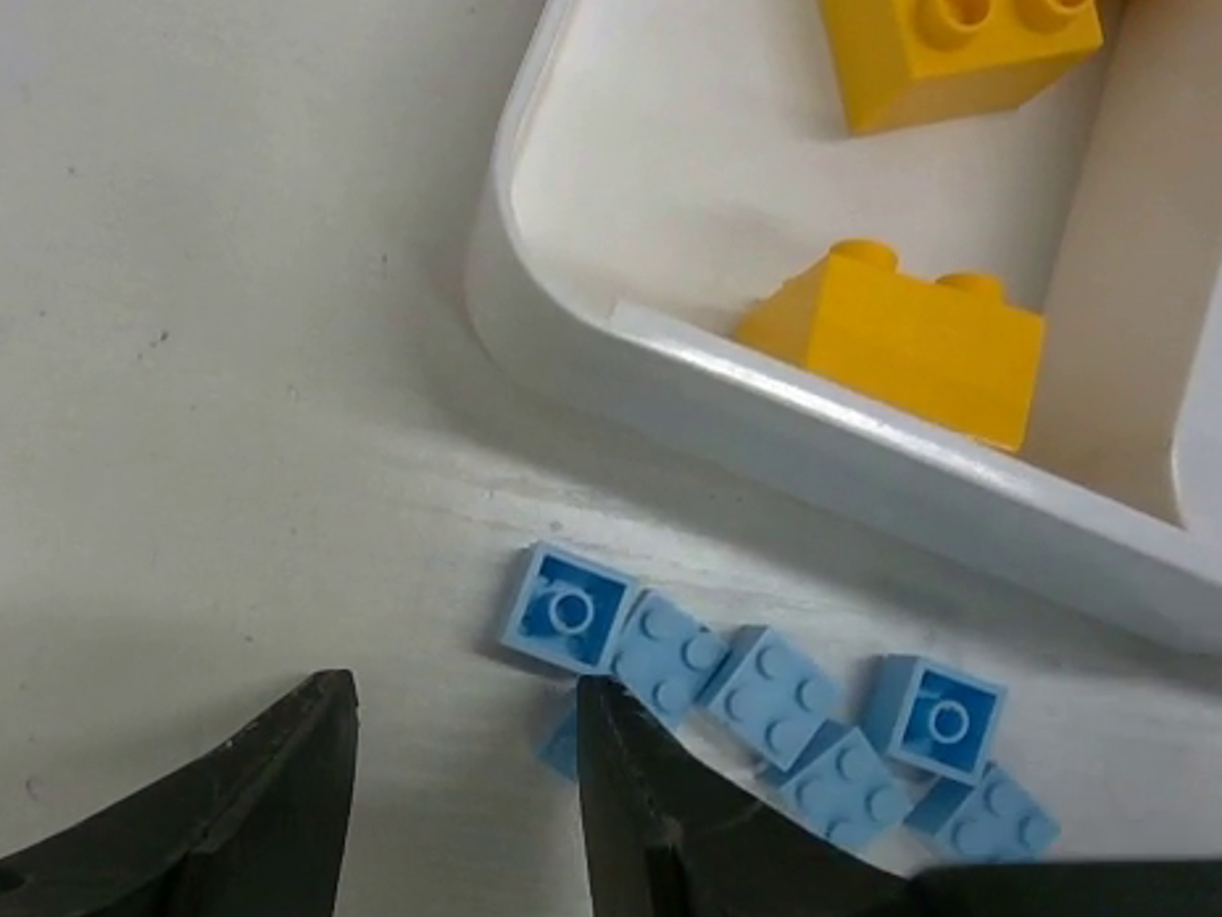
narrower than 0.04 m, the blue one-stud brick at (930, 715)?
yes

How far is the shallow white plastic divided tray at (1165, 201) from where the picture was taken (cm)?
around 14.5 cm

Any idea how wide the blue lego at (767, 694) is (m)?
around 0.017 m

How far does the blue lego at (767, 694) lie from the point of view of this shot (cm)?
around 15.6 cm

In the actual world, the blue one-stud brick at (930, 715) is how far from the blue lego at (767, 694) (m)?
around 0.026 m

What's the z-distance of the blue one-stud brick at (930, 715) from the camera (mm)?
around 157 mm

